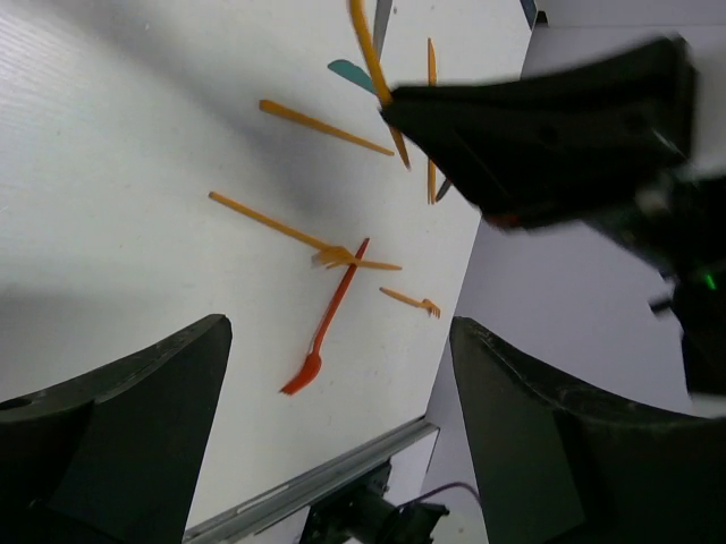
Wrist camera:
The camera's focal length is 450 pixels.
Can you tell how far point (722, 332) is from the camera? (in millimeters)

232 mm

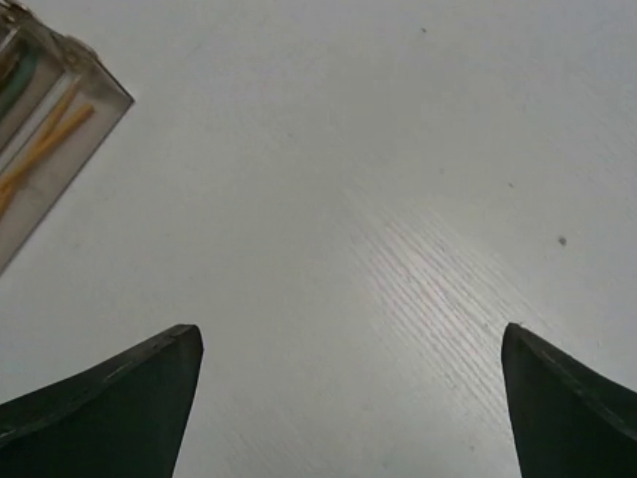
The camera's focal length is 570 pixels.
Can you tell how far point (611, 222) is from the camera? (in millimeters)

387 mm

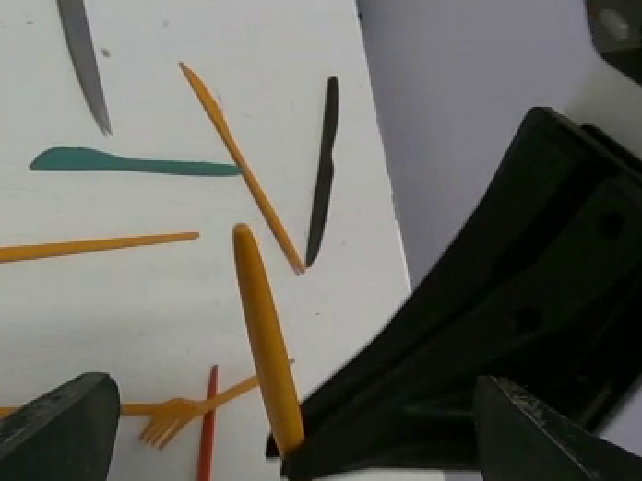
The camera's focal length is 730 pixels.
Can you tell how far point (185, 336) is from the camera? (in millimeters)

473 mm

